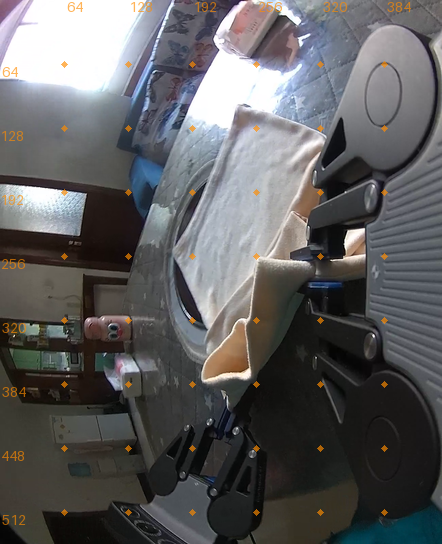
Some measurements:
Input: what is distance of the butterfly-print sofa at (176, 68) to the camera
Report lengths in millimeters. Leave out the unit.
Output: 1278
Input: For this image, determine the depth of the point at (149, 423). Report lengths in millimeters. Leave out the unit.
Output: 583
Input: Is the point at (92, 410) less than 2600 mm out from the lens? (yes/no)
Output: no
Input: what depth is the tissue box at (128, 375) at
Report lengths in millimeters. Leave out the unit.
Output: 612
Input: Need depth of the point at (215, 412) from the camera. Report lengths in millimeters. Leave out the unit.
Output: 327
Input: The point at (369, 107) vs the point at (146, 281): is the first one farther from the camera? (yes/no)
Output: no
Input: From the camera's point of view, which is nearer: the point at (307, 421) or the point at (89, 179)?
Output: point at (307, 421)
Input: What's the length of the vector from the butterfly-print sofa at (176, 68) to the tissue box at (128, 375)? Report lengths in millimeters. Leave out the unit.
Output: 1815
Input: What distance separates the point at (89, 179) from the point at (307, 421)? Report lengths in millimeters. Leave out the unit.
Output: 2182
